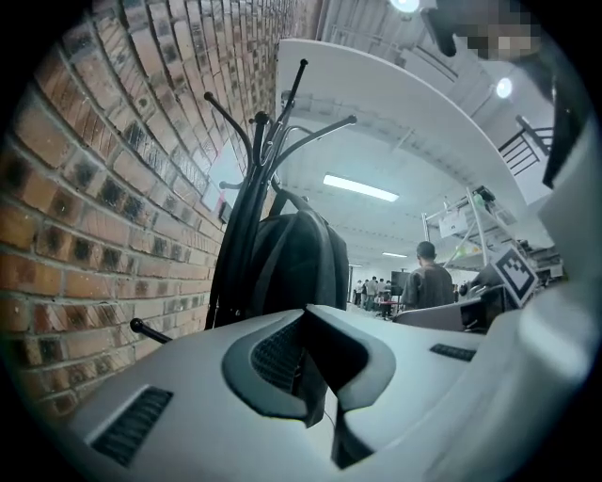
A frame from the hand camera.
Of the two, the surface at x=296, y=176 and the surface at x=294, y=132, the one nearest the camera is the surface at x=294, y=132.
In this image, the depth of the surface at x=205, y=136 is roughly 358 millimeters.
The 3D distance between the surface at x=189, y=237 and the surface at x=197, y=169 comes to 229 millimeters.
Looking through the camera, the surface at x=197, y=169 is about 375 millimeters away.
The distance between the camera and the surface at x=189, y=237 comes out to 416 millimeters.
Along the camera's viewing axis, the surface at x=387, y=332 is 62 millimeters out.
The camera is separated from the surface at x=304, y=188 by 2563 millimeters.
